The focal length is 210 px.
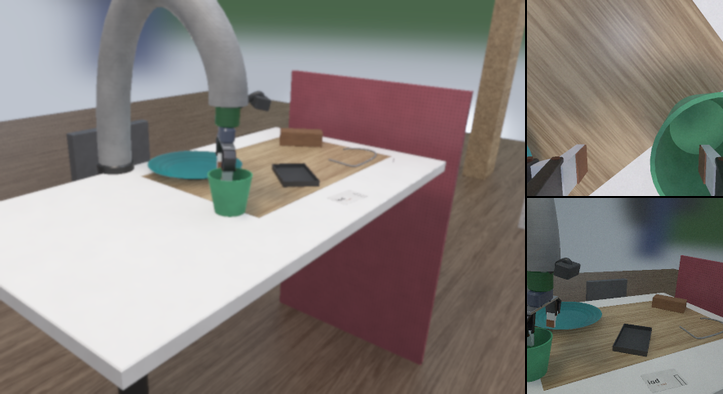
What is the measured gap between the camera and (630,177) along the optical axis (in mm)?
219

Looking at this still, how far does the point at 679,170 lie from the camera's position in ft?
0.547

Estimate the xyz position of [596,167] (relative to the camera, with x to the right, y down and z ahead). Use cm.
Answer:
(-2.9, 7.3, 22.2)

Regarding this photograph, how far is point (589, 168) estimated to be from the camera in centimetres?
22.3

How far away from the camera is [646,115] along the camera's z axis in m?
0.205

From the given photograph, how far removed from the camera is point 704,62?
0.188m

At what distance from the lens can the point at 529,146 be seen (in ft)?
0.750

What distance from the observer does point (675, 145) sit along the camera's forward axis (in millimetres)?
197

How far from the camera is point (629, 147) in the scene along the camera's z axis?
0.213 metres

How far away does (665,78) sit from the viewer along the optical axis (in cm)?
19.6

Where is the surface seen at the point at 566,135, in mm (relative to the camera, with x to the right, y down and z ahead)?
(-56, 39, 221)
